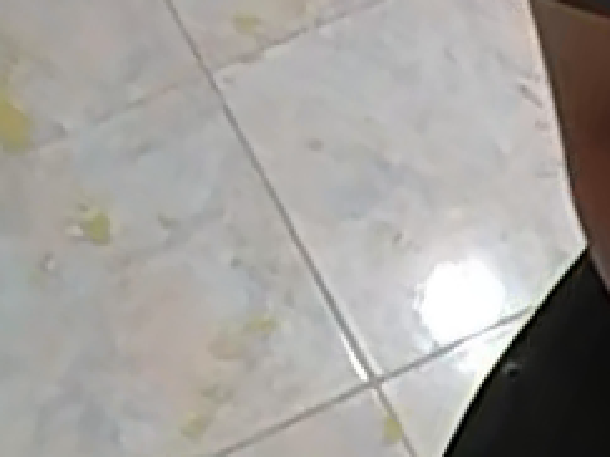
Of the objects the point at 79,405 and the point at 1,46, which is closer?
the point at 79,405

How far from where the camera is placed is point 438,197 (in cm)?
154.0

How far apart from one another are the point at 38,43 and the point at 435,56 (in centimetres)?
42.3

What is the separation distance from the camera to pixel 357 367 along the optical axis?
1.477 m

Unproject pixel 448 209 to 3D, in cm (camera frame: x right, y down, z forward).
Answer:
(14.4, -1.9, 153.4)

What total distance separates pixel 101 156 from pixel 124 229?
86mm

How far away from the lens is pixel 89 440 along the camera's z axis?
4.738 feet

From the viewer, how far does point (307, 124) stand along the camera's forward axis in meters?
1.581

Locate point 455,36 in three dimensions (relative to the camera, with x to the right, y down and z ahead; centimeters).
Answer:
(15.8, -20.1, 160.1)

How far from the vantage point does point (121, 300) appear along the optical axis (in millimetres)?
1496

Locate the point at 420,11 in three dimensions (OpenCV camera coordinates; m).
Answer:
(0.122, -0.230, 1.620)

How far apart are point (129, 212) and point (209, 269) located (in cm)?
10.4

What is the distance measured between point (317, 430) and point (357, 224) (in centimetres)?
21.9

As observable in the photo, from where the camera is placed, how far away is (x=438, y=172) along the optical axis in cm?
155.0

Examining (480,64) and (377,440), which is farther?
(480,64)

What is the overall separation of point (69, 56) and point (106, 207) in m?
0.188

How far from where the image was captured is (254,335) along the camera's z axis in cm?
149.0

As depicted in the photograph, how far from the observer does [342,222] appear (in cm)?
153.8

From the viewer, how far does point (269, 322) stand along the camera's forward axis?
1497 millimetres

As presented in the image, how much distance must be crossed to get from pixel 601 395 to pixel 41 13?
39.87 inches
